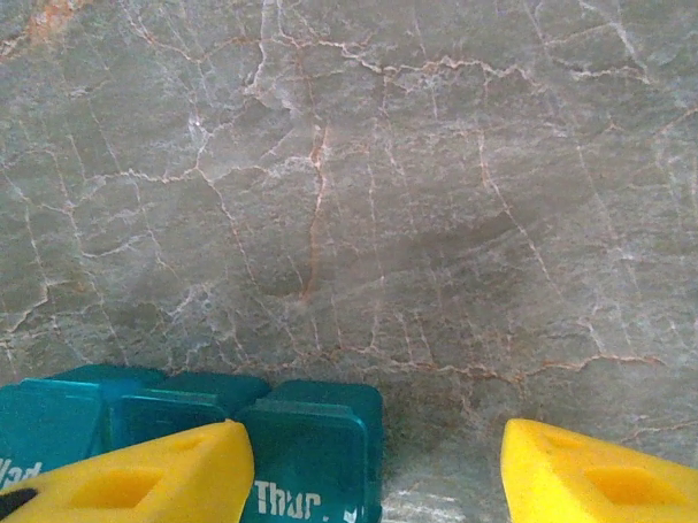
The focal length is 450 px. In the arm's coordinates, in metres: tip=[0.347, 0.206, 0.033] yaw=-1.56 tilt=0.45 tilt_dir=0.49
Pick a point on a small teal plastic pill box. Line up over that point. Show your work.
Small teal plastic pill box: at (315, 431)
Going straight down, the gripper lands at: (374, 441)
Gap right in the image ≈ -0.011 m
Gap up in the image ≈ 0.003 m
Image right, in the arm's axes = (cos(yaw), sin(yaw)) = (cos(-1.56), sin(-1.56)) = (0.011, -1.000)
Image up, in the arm's axes = (-sin(yaw), cos(yaw)) = (1.000, 0.011)
Move = gap right × image right + gap up × image up = -0.011 × (0.011, -1.000) + 0.003 × (1.000, 0.011) = (0.003, 0.011) m
Goal = tip + move = (0.347, 0.206) + (0.003, 0.011) = (0.350, 0.217) m
Length of the move = √(0.003² + 0.011²) = 0.011 m
Already lined up (within 0.02 m)? 0.011 < 0.02, so yes
